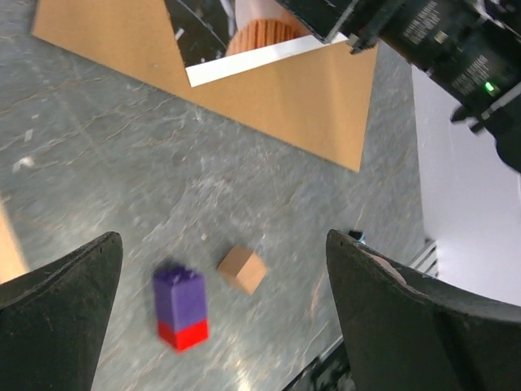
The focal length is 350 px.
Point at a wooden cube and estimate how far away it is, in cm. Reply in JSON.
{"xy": [242, 268], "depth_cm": 32.1}
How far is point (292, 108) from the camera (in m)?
0.388
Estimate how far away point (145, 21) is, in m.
0.274
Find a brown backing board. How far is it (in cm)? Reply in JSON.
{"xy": [299, 98], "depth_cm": 39.4}
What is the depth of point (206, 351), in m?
0.339
